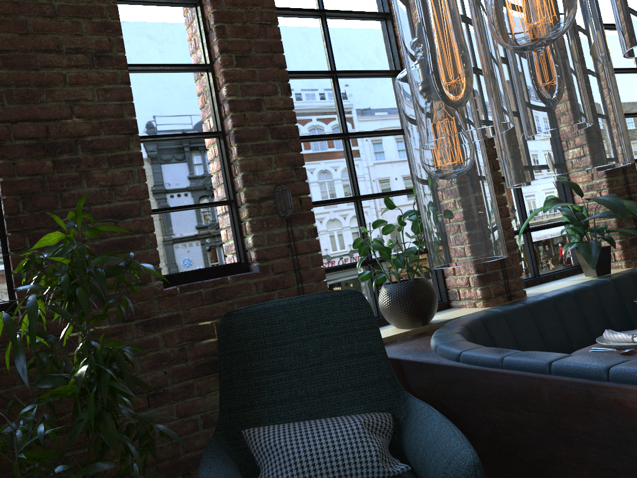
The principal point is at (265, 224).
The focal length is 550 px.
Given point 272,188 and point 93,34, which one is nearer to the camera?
point 93,34

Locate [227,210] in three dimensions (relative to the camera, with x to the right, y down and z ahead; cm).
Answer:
(-17, -6, 243)

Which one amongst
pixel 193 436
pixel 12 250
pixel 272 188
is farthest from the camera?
pixel 272 188

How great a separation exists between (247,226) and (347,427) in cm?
91

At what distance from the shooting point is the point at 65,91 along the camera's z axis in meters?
2.06

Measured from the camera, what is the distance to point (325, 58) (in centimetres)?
295

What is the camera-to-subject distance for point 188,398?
2097mm

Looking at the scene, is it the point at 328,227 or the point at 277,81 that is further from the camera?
the point at 328,227

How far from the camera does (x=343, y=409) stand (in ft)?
6.45

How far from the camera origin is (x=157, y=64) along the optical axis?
2347 mm

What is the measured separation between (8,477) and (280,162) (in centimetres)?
156

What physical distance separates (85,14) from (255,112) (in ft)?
2.57

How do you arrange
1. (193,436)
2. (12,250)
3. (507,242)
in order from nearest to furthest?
(12,250) → (193,436) → (507,242)

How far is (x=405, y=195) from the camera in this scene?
3052 mm

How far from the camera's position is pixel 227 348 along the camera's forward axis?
2049 mm

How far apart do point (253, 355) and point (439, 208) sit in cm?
156

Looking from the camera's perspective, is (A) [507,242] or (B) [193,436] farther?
(A) [507,242]

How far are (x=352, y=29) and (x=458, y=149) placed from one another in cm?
271

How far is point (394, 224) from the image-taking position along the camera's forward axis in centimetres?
299

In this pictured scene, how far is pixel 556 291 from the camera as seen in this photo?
2908mm

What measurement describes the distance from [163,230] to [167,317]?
38 centimetres

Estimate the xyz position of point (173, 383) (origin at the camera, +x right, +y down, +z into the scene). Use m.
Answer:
(-0.35, 0.60, 2.08)

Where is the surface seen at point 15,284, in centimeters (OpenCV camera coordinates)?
(-87, 21, 190)
